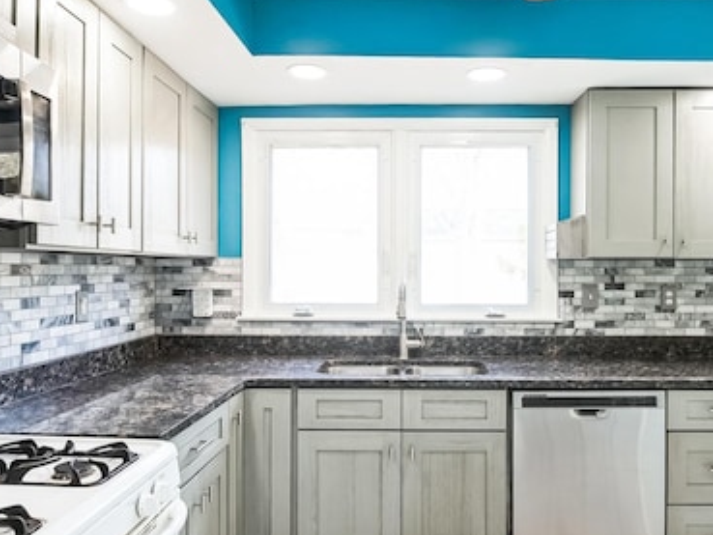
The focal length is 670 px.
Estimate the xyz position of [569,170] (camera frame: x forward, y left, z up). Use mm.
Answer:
(3196, -1026, 467)

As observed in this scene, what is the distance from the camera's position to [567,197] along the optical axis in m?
3.21

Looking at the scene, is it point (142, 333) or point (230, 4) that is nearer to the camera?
point (230, 4)

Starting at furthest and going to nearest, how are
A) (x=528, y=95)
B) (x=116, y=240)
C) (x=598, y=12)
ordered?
(x=528, y=95)
(x=598, y=12)
(x=116, y=240)

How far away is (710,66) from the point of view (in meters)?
2.58

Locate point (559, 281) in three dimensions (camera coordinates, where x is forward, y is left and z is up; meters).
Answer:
(3.21, -0.98, -0.06)

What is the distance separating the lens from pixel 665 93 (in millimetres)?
2850

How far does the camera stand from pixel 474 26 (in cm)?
253

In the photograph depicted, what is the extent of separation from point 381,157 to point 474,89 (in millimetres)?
561

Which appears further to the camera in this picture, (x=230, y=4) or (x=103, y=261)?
(x=103, y=261)

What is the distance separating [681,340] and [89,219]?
2.63m

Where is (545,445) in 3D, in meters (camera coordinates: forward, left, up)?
(2.57, -0.73, -0.69)

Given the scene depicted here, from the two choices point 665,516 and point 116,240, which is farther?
point 665,516

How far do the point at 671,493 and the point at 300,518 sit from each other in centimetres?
145

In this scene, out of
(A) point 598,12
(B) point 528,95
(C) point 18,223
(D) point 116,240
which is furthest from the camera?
(B) point 528,95

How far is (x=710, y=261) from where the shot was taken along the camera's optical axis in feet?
10.3

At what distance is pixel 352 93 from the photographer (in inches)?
121

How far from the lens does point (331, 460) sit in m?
2.61

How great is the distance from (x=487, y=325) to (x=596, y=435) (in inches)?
31.5

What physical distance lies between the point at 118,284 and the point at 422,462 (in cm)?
148

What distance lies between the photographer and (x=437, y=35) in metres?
2.54

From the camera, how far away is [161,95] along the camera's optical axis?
102 inches

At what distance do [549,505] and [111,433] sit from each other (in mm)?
1688
